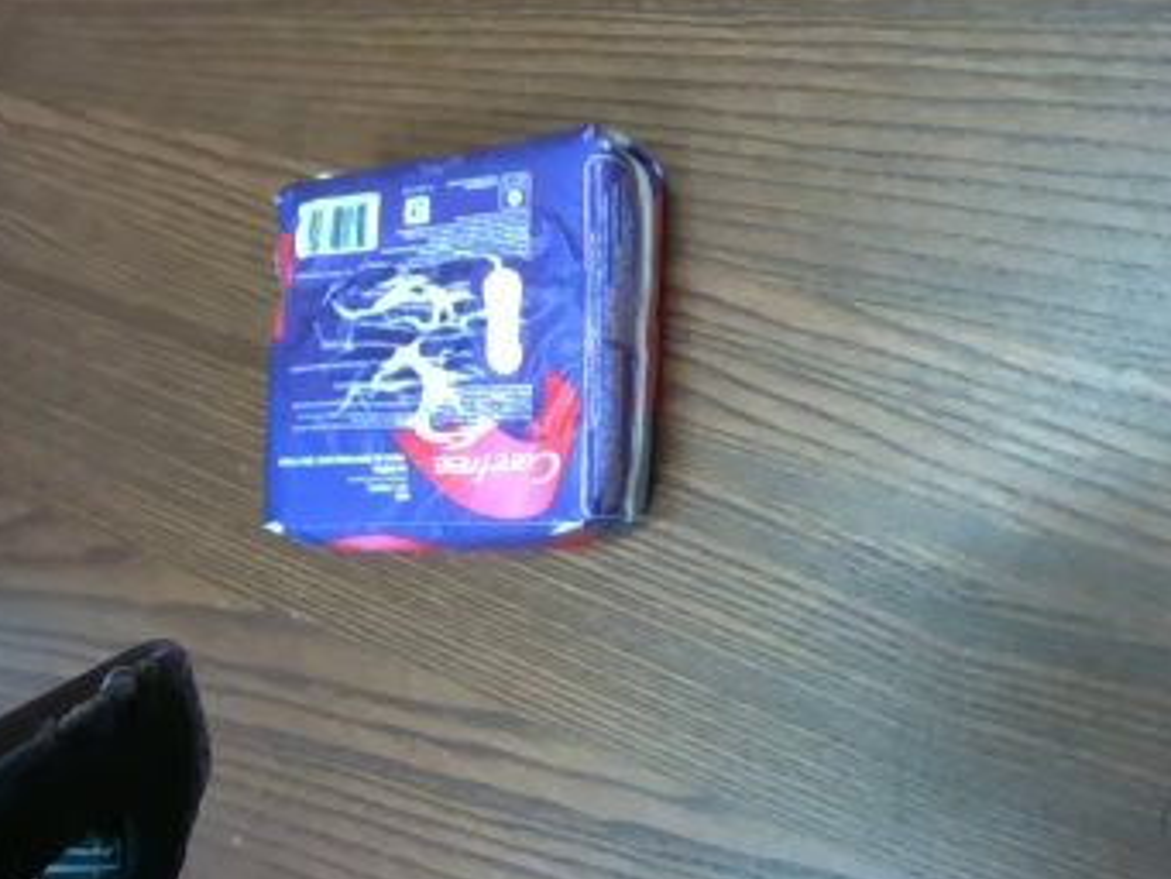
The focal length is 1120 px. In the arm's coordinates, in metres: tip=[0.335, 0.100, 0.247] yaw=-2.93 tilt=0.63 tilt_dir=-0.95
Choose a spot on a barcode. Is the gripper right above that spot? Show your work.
Barcode: pixel (338, 228)
Where the gripper would land: (977, 524)
Gap right in the image: about -0.196 m
Gap up in the image: about 0.093 m
Image right, in the arm's axes = (cos(yaw), sin(yaw)) = (cos(-2.93), sin(-2.93)) = (-0.978, -0.210)
Image up, in the arm's axes = (-sin(yaw), cos(yaw)) = (0.210, -0.978)
Move = gap right * image right + gap up * image up = -0.196 * (-0.978, -0.210) + 0.093 * (0.210, -0.978) = (0.211, -0.050) m
Target = tip + move = (0.335, 0.100) + (0.211, -0.050) = (0.546, 0.050) m
Length of the move = sqrt(0.211^2 + (-0.050)^2) = 0.217 m
Lined up (within 0.02 m)? 0.217 >= 0.02, so no
